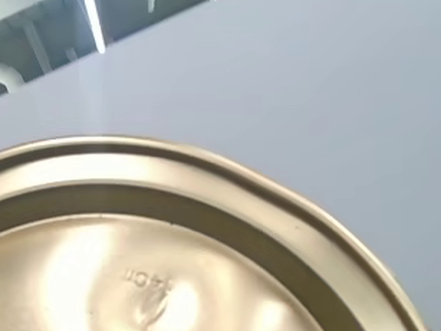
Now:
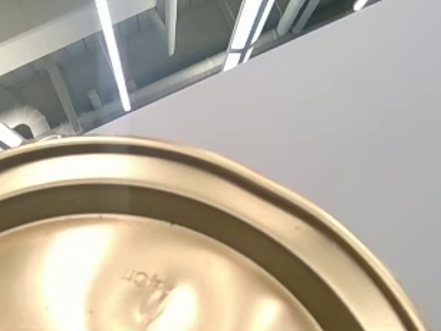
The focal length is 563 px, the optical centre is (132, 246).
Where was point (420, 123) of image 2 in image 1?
[403, 63]
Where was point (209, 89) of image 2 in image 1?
[182, 29]
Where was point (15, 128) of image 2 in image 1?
out of view
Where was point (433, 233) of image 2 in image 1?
[413, 179]
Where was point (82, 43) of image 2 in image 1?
out of view
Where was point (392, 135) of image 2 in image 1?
[374, 77]
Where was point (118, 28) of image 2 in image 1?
out of view
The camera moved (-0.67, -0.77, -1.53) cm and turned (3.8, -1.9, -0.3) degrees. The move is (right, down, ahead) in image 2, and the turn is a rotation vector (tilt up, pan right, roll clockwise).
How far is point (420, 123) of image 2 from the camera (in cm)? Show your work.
In image 1: (403, 63)
Lens distortion: small
With the camera's turn undone = (403, 63) rotated by (-3.8, 1.9, 0.3) degrees = (422, 102)
Parallax in y = 102 - 123 = -21 px
Pixels from centre = 102 - 246 = -144 px
Depth = (focal length · move down - pixels from centre · move ahead) / parallax = (563 · (-0.77) - (-144) · (-1.53)) / (-21) = (-433.51 - 220.32) / (-21) = -653.83 / (-21) = 31.1 cm
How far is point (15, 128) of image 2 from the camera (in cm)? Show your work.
In image 1: out of view, so can't triangulate
Estimated depth ≈ 289.2 cm
